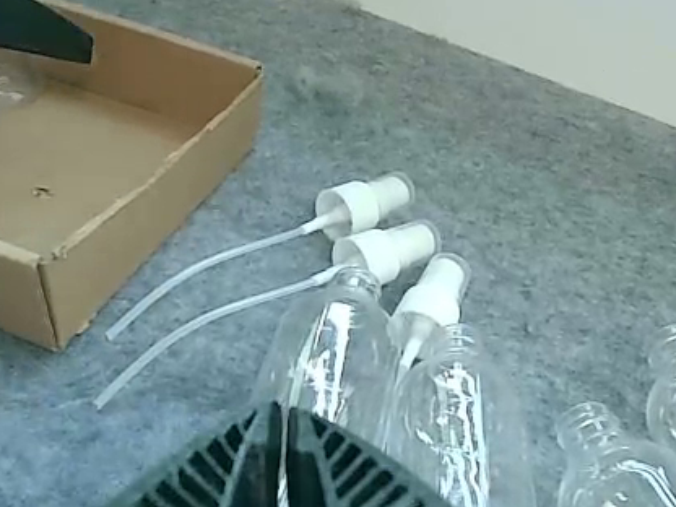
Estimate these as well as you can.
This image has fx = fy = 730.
Q: From the camera's point of view, which is nearer: pixel (437, 85) or the box floor at (7, 158)? Reply in plain English.
A: The box floor at (7, 158) is the nearer one.
Q: Quick one: pixel (168, 322) or pixel (104, 67), which is farther out from the camera? Reply in plain English.
A: Pixel (104, 67) is the farther one.
Q: What distance separates pixel (538, 164) from the box floor at (7, 158)? Reply in plain English.
A: Around 24.9 cm.
Q: Now find how far pixel (338, 491) is from pixel (168, 322). Reply in plain English.
A: Somewhere around 16.5 cm.
Q: What depth would a depth sensor at the camera report for pixel (338, 491)? Reply in plain English.
A: 10.6 cm.
Q: Camera-to-pixel (390, 106) range? Reply in plain English.
A: The camera is 39.5 cm from pixel (390, 106).
Q: Please report the distance between the lens and pixel (538, 164). Reply in plain English.
A: Approximately 37.3 cm.
